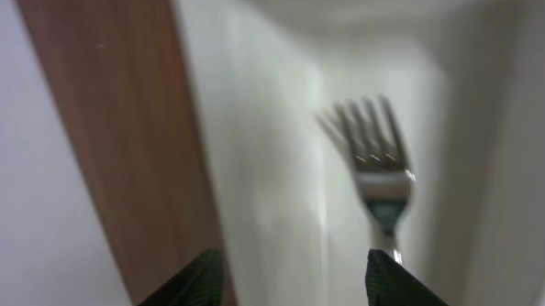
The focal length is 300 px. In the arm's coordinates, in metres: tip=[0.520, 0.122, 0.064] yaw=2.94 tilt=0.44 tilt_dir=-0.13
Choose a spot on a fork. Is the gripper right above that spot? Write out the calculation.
Fork: pixel (383, 176)
Where the gripper would land: (347, 170)
Error right in the picture ≈ 0.017 m
Error up in the picture ≈ 0.001 m
Picture right, in the arm's axes = (cos(yaw), sin(yaw)) = (cos(2.94), sin(2.94)) = (-0.980, 0.200)
Picture up, in the arm's axes = (-sin(yaw), cos(yaw)) = (-0.200, -0.980)
Move = error right × picture right + error up × picture up = 0.017 × (-0.980, 0.200) + 0.001 × (-0.200, -0.980) = (-0.017, 0.002) m
New position = tip + move = (0.520, 0.122) + (-0.017, 0.002) = (0.503, 0.124) m
Distance to move = √((-0.017)² + 0.002²) = 0.017 m
Lined up (within 0.02 m)? 0.017 < 0.02, so yes
